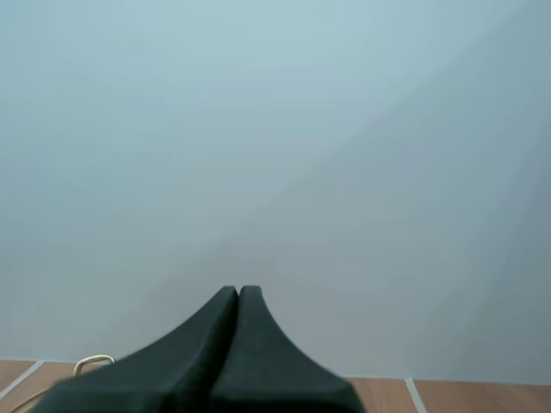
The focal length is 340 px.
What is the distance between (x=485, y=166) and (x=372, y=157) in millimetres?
151

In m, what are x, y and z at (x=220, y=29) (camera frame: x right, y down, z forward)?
(-0.074, -0.235, 0.431)

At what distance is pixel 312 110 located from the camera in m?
0.447

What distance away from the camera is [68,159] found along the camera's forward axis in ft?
1.611

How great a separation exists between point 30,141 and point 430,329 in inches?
25.98

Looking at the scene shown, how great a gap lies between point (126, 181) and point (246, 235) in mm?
194

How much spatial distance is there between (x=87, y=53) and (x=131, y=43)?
66 millimetres

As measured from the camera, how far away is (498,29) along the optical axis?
1.333 feet

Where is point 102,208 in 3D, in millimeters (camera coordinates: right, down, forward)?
(-266, -2, 503)

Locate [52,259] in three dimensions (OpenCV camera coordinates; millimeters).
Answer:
(-360, 80, 529)

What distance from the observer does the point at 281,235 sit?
0.487 m

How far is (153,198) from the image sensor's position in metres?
0.492

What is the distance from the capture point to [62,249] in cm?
52.4

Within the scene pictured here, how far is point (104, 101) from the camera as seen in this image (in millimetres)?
467

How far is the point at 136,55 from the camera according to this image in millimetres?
448

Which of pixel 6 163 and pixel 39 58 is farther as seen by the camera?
pixel 6 163

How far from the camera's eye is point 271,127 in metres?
0.456

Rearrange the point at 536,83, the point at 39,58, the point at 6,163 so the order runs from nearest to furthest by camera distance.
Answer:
the point at 536,83
the point at 39,58
the point at 6,163

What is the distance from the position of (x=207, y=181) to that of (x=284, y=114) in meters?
0.145

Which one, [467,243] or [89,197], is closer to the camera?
[467,243]

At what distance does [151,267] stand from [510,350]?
1.820 ft

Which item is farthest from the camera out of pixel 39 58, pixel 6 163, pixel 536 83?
pixel 6 163

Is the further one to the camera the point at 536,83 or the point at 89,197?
the point at 89,197
